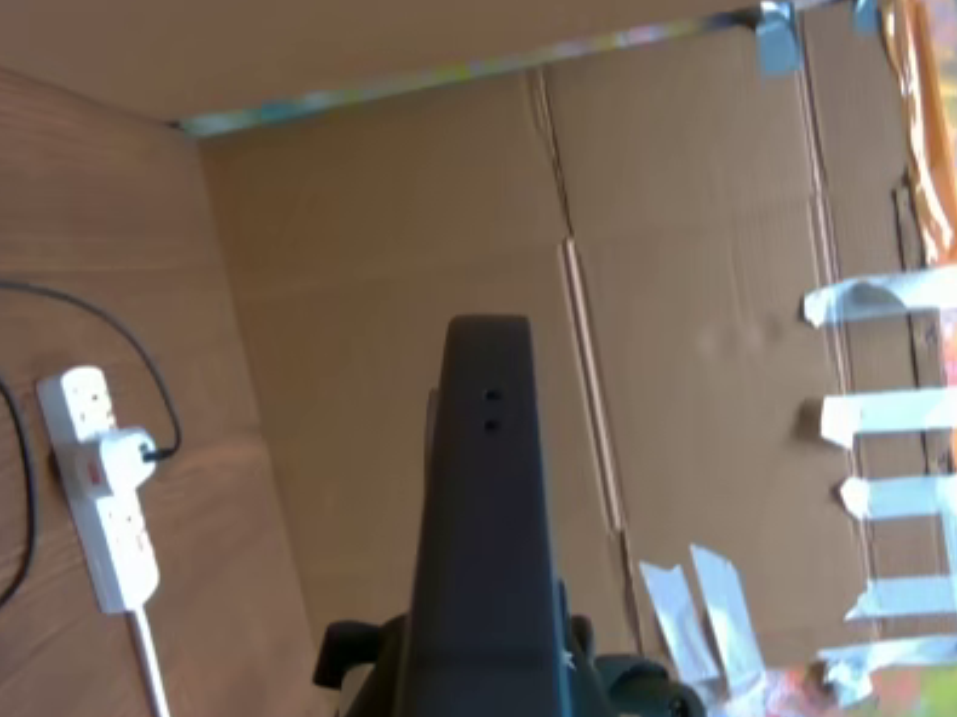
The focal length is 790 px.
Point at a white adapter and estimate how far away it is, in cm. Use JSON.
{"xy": [102, 466], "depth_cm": 61.5}
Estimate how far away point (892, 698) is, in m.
1.024
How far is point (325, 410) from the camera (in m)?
1.025
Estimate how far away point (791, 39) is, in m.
0.910
